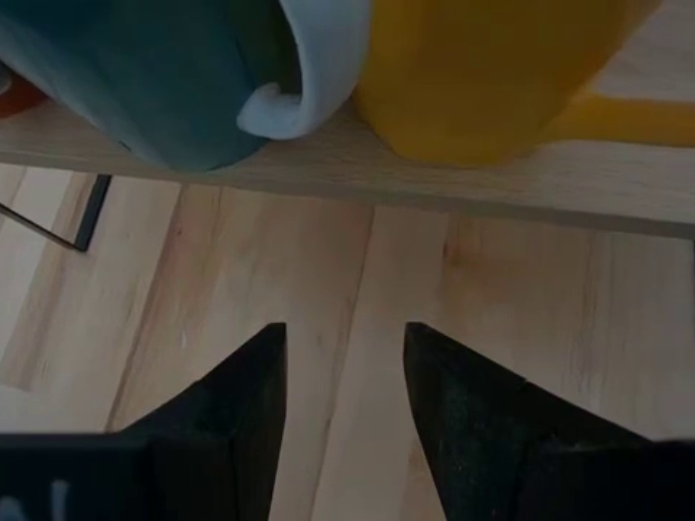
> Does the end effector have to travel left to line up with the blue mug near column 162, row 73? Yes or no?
yes
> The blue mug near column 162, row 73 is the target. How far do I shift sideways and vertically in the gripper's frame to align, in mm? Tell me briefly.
It's 44 mm to the left and 60 mm up.
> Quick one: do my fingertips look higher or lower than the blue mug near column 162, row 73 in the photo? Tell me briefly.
In the photo, the fingertips appear lower than the blue mug near column 162, row 73.
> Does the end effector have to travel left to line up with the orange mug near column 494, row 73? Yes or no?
no
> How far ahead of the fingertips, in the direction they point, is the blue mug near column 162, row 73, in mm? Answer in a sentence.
Measured along the approach axis, the fingertips are short of the blue mug near column 162, row 73 by 20 mm.
